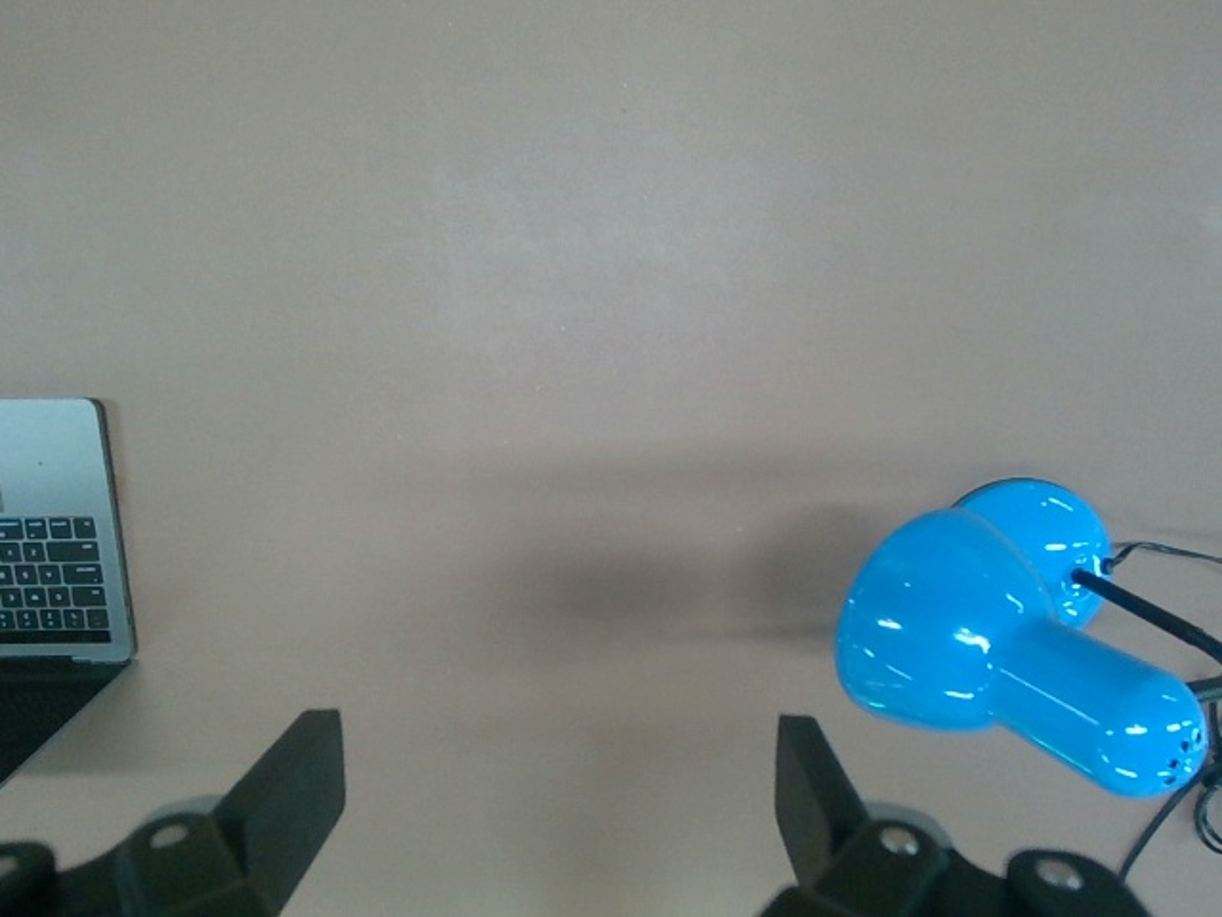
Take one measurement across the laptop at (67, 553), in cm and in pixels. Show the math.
Physical size: about 23.6 cm
Edges: (67, 400), (67, 721)
Apparent size = 721 - 400 = 321 px
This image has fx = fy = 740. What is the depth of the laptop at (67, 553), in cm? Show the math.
Depth = focal length * physical size / apparent size = 740 * 23.6 / 321 = 54.4 cm
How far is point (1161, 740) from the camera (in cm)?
27.8
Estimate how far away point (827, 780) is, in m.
0.120
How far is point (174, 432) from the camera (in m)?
0.564
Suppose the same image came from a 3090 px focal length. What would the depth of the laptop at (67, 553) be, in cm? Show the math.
Depth = focal length * physical size / apparent size = 3090 * 23.6 / 321 = 227.2 cm
